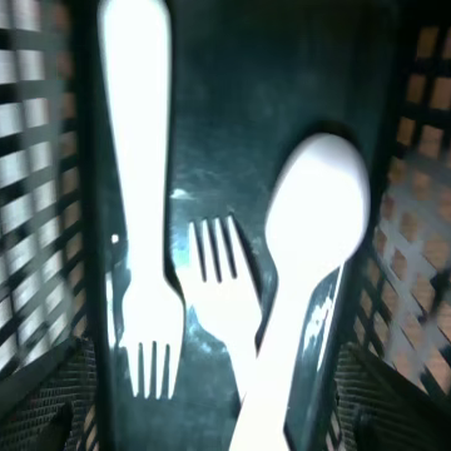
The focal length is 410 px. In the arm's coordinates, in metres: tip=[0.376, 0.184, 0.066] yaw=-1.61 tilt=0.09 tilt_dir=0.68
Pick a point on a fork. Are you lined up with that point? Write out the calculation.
Fork: at (218, 288)
Where the gripper would land: (224, 247)
Gap right in the picture ≈ -0.002 m
Gap up in the picture ≈ -0.019 m
Picture right, in the arm's axes = (cos(yaw), sin(yaw)) = (cos(-1.61), sin(-1.61)) = (-0.039, -0.999)
Picture up, in the arm's axes = (-sin(yaw), cos(yaw)) = (0.999, -0.039)
Move = gap right * picture right + gap up * picture up = -0.002 * (-0.039, -0.999) + (-0.019) * (0.999, -0.039) = (-0.019, 0.003) m
Target = tip + move = (0.376, 0.184) + (-0.019, 0.003) = (0.357, 0.187) m
Distance to move = sqrt((-0.019)^2 + 0.003^2) = 0.019 m
Lined up (within 0.02 m)? 0.019 < 0.02, so yes
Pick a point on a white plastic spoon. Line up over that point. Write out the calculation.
White plastic spoon: at (318, 212)
Where the gripper would land: (224, 247)
Gap right in the picture ≈ 0.033 m
Gap up in the picture ≈ 0.020 m
Picture right, in the arm's axes = (cos(yaw), sin(yaw)) = (cos(-1.61), sin(-1.61)) = (-0.039, -0.999)
Picture up, in the arm's axes = (-sin(yaw), cos(yaw)) = (0.999, -0.039)
Move = gap right * picture right + gap up * picture up = 0.033 * (-0.039, -0.999) + 0.020 * (0.999, -0.039) = (0.019, -0.034) m
Target = tip + move = (0.376, 0.184) + (0.019, -0.034) = (0.395, 0.150) m
Distance to move = sqrt(0.019^2 + (-0.034)^2) = 0.039 m
Lined up already (within 0.02 m)? 0.039 >= 0.02, so no
